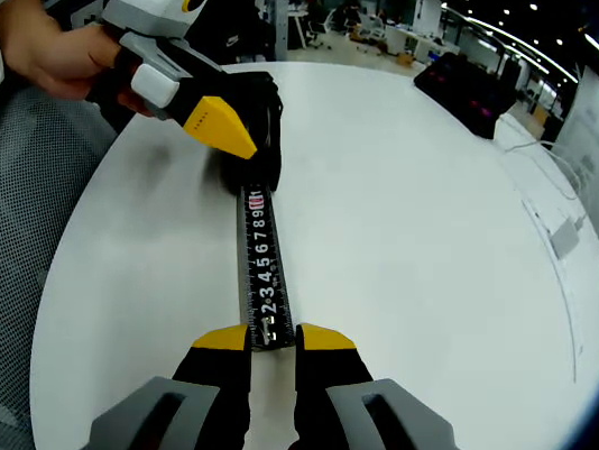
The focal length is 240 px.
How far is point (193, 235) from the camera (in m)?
0.169
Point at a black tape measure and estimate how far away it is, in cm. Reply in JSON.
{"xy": [265, 302], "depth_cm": 11.7}
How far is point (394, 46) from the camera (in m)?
2.978
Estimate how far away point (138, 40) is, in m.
0.120
